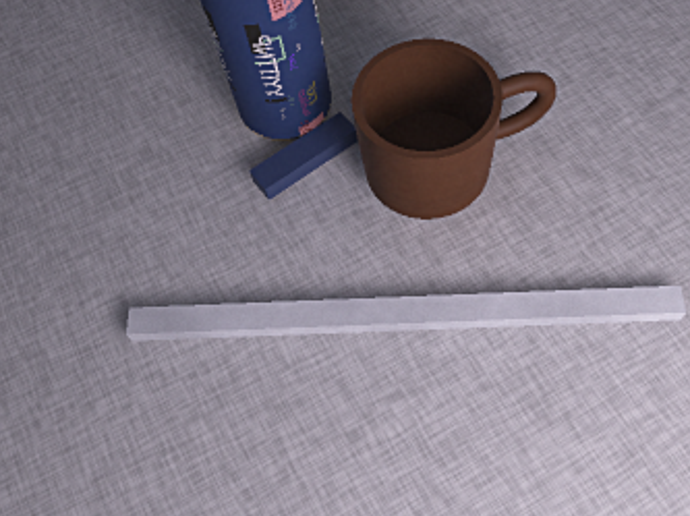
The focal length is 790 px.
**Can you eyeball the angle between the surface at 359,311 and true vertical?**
90°

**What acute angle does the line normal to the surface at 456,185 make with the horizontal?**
3°

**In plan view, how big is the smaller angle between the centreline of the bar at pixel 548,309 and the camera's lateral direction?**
0°

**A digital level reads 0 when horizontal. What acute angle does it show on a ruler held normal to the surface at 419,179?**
2°

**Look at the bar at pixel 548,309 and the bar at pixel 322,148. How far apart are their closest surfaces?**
6 cm

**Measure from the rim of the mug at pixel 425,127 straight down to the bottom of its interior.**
5 cm

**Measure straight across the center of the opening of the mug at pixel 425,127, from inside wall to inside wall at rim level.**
6 cm

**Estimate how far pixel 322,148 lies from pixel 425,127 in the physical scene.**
6 cm

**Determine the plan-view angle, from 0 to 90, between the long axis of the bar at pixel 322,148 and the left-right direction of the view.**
36°

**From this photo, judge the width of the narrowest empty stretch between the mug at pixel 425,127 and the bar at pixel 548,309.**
5 cm

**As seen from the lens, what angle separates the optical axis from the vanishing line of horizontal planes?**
61°

